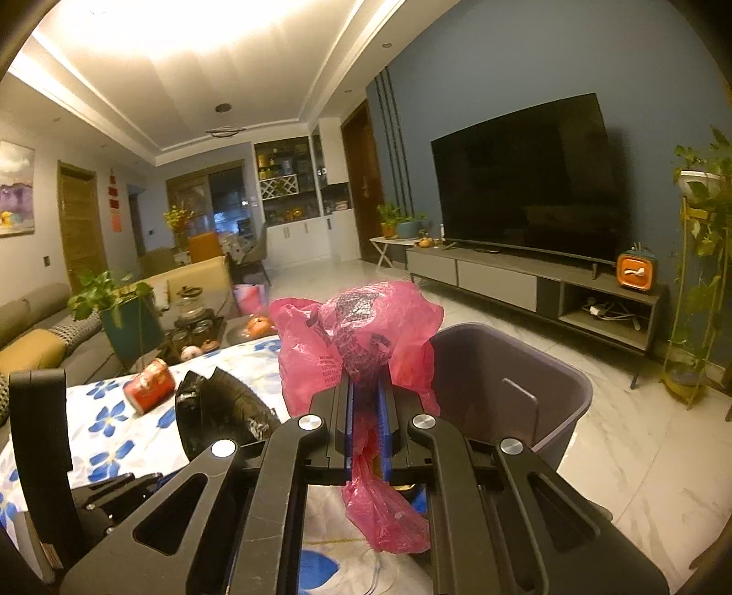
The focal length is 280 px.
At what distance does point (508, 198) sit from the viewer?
1507mm

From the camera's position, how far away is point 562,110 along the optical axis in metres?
0.908

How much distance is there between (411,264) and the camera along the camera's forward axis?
7.895 feet

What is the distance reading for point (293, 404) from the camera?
0.459 feet

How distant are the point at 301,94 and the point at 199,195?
2559 millimetres

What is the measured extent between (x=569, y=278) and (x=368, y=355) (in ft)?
4.405

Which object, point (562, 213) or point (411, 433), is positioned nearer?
point (411, 433)

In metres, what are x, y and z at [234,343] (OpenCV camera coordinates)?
(-0.419, 0.139, 0.836)

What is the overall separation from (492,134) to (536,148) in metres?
0.359

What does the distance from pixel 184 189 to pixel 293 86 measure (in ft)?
9.071

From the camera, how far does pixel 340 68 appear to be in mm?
2528

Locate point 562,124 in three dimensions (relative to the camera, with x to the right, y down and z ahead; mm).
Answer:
(998, -884, 953)

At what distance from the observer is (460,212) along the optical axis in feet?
6.479

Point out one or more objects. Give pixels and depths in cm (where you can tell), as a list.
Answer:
- crumpled pink plastic bag [362, 334]: 12.2 cm
- plant stand [700, 293]
- TV [526, 206]: 140.2 cm
- low cabinet [526, 284]: 129.0 cm

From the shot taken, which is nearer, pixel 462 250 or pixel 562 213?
pixel 562 213

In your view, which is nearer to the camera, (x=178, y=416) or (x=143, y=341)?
(x=178, y=416)

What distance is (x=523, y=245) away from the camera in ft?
4.987

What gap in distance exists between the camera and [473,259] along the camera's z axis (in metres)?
1.713
